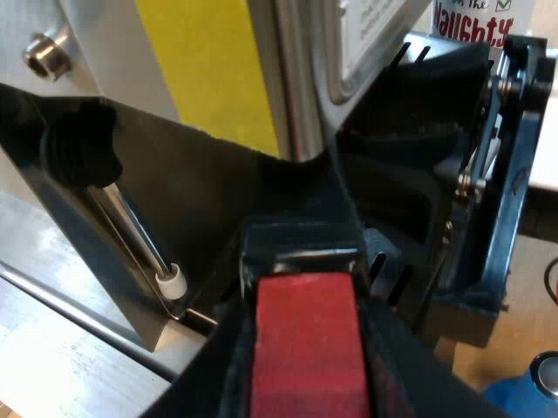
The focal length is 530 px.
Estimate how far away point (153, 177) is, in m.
0.23
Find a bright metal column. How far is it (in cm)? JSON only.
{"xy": [301, 87], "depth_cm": 9.3}
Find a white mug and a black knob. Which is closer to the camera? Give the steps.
White mug: pixel (471, 22), depth ≈ 41.9 cm
Black knob: pixel (78, 144), depth ≈ 18.1 cm
Comparison: 18.1 < 41.9
Closer: black knob
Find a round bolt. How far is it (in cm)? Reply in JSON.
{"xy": [48, 54], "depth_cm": 11.5}
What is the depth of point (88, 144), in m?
0.18
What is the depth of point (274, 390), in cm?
9.1
